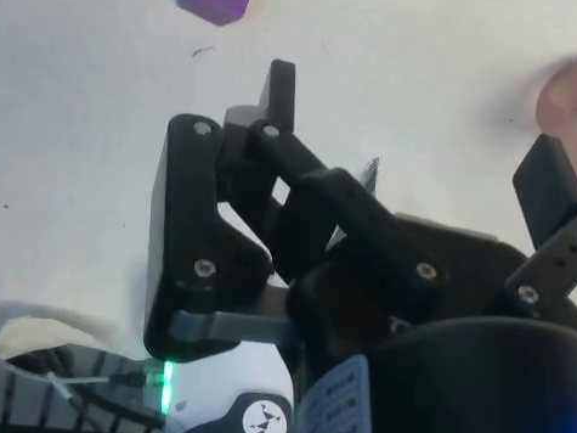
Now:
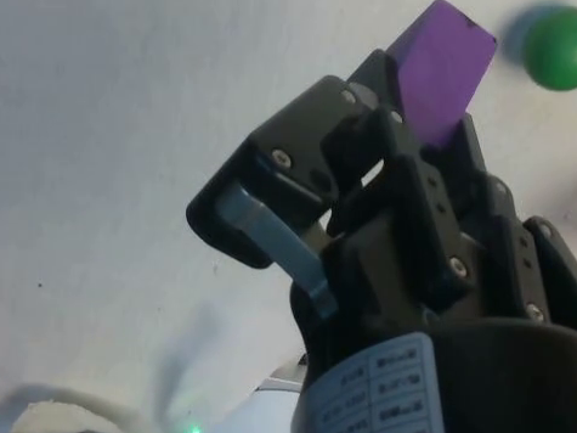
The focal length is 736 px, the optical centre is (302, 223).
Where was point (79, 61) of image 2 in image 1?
out of view
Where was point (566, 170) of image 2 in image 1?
[507, 74]
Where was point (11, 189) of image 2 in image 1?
out of view
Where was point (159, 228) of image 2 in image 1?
[114, 146]
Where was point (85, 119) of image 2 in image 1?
[27, 40]
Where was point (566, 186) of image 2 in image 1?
[508, 90]
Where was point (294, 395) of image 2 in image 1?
hidden
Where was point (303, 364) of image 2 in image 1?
hidden
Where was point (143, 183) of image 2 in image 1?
[93, 102]
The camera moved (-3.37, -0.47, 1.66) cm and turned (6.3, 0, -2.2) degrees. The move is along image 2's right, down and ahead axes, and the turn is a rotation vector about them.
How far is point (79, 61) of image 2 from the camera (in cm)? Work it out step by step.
Same point in image 1: out of view, so can't triangulate
Depth ≈ 42.1 cm
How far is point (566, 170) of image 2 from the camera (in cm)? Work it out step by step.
Same point in image 1: (507, 74)
Lens distortion: small
With the camera's turn undone = (507, 74) rotated by (-6.3, 0, 2.2) degrees = (508, 165)
Disparity in x = 508 − 566 = -58 px
Pixels from centre = 508 − 302 = 206 px
Depth = (focal length × move right − pixels from centre × move ahead) / disparity = (736 × (-3.37) − 206 × 1.66) / (-58) = (-2480.32 − 341.96) / (-58) = -2822.28 / (-58) = 48.7 cm
